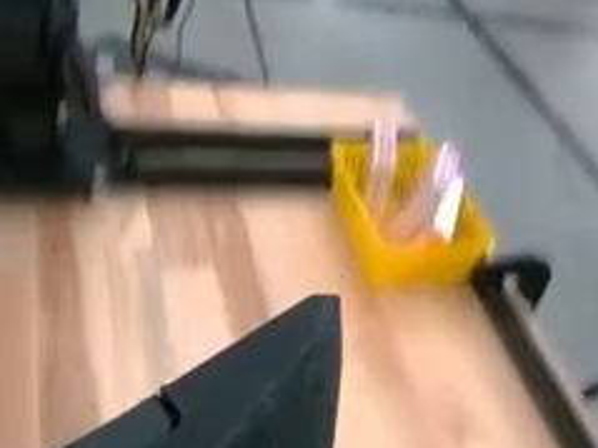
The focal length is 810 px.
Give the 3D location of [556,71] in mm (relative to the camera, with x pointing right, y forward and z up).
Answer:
(1105, 3347, 656)

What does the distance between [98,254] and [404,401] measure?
26.8 cm

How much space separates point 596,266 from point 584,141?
753mm

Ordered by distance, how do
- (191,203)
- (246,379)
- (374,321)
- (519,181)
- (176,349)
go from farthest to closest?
1. (519,181)
2. (191,203)
3. (374,321)
4. (176,349)
5. (246,379)

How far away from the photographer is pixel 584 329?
209.6 centimetres

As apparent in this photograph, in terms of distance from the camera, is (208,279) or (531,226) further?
(531,226)

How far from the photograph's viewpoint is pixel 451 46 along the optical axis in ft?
10.759

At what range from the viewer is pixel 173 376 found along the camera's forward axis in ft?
1.971

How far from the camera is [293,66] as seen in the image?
9.429ft

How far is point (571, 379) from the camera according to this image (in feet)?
2.142

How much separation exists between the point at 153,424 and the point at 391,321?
623mm

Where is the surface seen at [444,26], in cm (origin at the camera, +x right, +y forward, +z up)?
(62.6, 342.0, 85.0)

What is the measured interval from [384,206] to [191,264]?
0.171 m

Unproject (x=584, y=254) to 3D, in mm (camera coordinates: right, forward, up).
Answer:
(860, 2355, -92)

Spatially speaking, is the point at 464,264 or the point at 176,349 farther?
the point at 464,264

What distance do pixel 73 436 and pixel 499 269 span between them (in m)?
0.374

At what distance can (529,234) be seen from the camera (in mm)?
2380

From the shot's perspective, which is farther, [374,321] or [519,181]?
[519,181]

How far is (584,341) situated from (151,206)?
160.7cm

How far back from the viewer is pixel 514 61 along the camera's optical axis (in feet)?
10.873

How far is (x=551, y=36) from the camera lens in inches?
142.51

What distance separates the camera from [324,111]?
92.2 cm

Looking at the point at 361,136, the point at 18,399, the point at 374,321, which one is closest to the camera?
the point at 18,399
